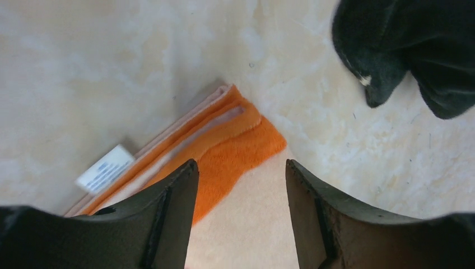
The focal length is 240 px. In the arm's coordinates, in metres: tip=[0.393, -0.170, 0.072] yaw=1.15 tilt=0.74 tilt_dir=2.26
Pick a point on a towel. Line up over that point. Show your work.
Towel: pixel (223, 135)
Going straight down, the gripper lands at: (224, 151)
Offset right in the picture ≈ -0.001 m
Offset up in the picture ≈ 0.012 m
Picture right, in the arm's axes = (cos(yaw), sin(yaw)) = (cos(1.15), sin(1.15)) = (0.408, 0.913)
Picture up, in the arm's axes = (-sin(yaw), cos(yaw)) = (-0.913, 0.408)
Move = offset right × picture right + offset up × picture up = -0.001 × (0.408, 0.913) + 0.012 × (-0.913, 0.408) = (-0.011, 0.004) m
New position = tip + move = (0.393, -0.170) + (-0.011, 0.004) = (0.382, -0.166) m
Length of the move = √((-0.011)² + 0.004²) = 0.012 m
Lined up before the move (within 0.02 m)? 0.012 < 0.02, so yes
